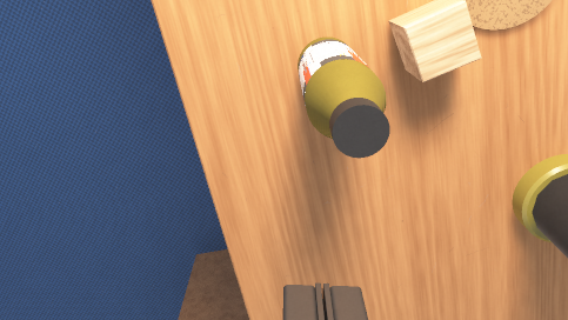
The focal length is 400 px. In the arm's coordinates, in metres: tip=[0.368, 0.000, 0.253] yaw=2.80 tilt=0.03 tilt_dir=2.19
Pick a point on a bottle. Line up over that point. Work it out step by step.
Bottle: pixel (343, 97)
Going straight down, the gripper lands at: (290, 74)
Error right in the picture: about 0.025 m
Error up in the picture: about 0.020 m (as if seen from straight overhead; perspective puts the point's pixel below the landing spot)
Picture right, in the arm's axes = (cos(yaw), sin(yaw)) = (cos(2.80), sin(2.80)) = (-0.942, 0.335)
Picture up, in the arm's axes = (-sin(yaw), cos(yaw)) = (-0.335, -0.942)
Move = error right * picture right + error up * picture up = 0.025 * (-0.942, 0.335) + 0.020 * (-0.335, -0.942) = (-0.030, -0.010) m
Target = tip + move = (0.368, 0.000) + (-0.030, -0.010) = (0.338, -0.010) m
Length of the move = sqrt((-0.030)^2 + (-0.010)^2) = 0.032 m
Lined up already (within 0.02 m)? 0.032 >= 0.02, so no
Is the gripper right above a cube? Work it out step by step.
Cube: pixel (435, 38)
Going straight down, the gripper lands at: (290, 74)
Error right in the picture: about 0.106 m
Error up in the picture: about 0.039 m
Picture right, in the arm's axes = (cos(yaw), sin(yaw)) = (cos(2.80), sin(2.80)) = (-0.942, 0.335)
Picture up, in the arm's axes = (-sin(yaw), cos(yaw)) = (-0.335, -0.942)
Move = error right * picture right + error up * picture up = 0.106 * (-0.942, 0.335) + 0.039 * (-0.335, -0.942) = (-0.113, -0.001) m
Target = tip + move = (0.368, 0.000) + (-0.113, -0.001) = (0.255, -0.001) m
Length of the move = sqrt((-0.113)^2 + (-0.001)^2) = 0.113 m
Lined up (within 0.02 m)? 0.113 >= 0.02, so no
